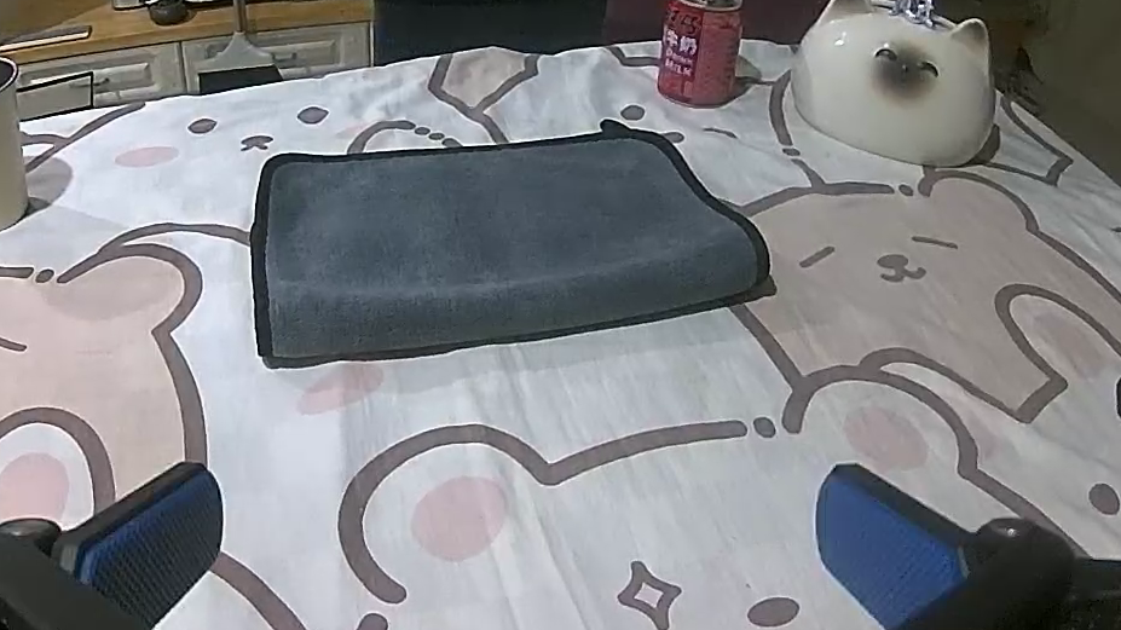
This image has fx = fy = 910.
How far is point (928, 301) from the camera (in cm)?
53.9
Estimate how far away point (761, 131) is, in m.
0.704
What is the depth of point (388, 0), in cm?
130.9
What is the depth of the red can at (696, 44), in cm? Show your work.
True size ≈ 6.3 cm
Edges: (661, 42), (738, 47)
Size in the image = √((738 − 661)² + (47 − 42)²) = 77 px
Depth = focal length × true size ÷ size in the image = 910 × 6.3 ÷ 77 = 74.5 cm
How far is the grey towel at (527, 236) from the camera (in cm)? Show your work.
True size ≈ 30.0 cm
Edges: (251, 265), (744, 215)
Size in the image = √((744 − 251)² + (265 − 215)²) = 496 px
Depth = focal length × true size ÷ size in the image = 910 × 30.0 ÷ 496 = 55.0 cm
